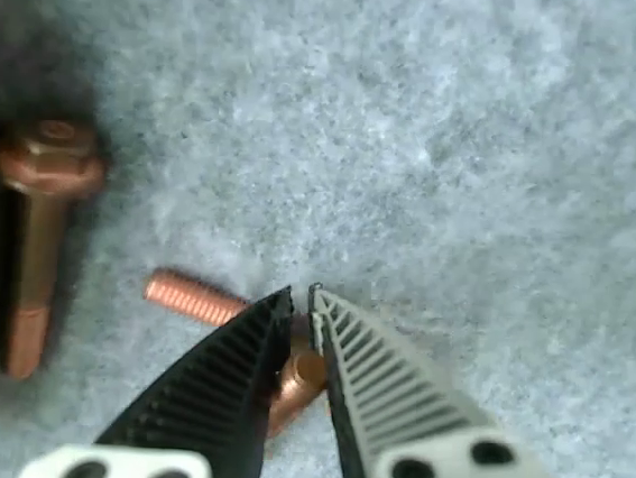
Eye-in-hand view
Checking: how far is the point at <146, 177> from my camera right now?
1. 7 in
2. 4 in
2.
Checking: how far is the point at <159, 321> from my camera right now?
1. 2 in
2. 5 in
2.
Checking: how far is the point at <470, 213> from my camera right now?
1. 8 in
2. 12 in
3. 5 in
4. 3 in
3.
